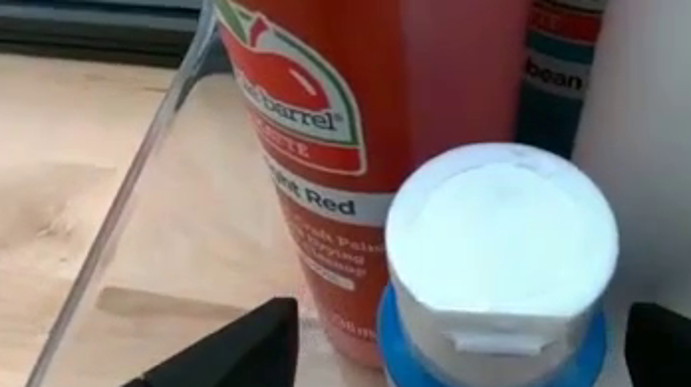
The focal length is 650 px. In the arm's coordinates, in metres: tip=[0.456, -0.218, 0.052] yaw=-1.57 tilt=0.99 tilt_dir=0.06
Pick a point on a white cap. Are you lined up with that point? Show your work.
White cap: pixel (499, 314)
Spot straight below the gripper: (466, 326)
Offset right in the picture ≈ 0.004 m
Offset up in the picture ≈ -0.015 m
Picture right, in the arm's axes = (cos(yaw), sin(yaw)) = (cos(-1.57), sin(-1.57)) = (0.001, -1.000)
Picture up, in the arm's axes = (-sin(yaw), cos(yaw)) = (1.000, 0.001)
Move = offset right × picture right + offset up × picture up = 0.004 × (0.001, -1.000) + (-0.015) × (1.000, 0.001) = (-0.015, -0.004) m
Goal = tip + move = (0.456, -0.218) + (-0.015, -0.004) = (0.441, -0.222) m
Length of the move = √((-0.015)² + (-0.004)²) = 0.016 m
Lined up (within 0.02 m)? 0.016 < 0.02, so yes
